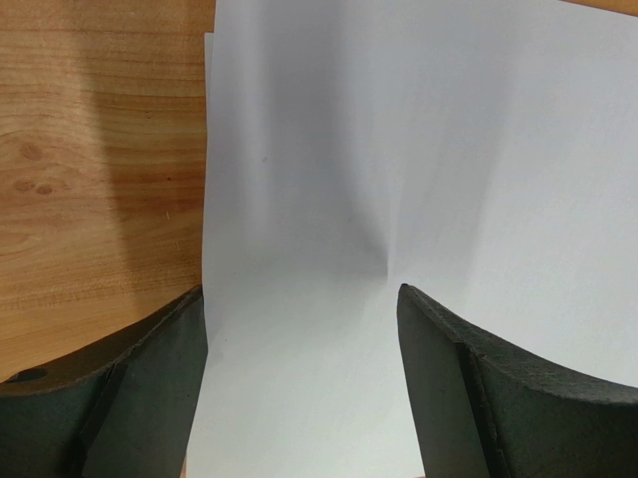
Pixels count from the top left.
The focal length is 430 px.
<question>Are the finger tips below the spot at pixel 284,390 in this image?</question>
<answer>no</answer>
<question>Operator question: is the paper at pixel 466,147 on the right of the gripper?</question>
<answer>yes</answer>
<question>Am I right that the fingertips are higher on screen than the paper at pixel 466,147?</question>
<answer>no</answer>
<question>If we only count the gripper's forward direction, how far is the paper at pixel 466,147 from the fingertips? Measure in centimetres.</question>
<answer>3.7 centimetres</answer>
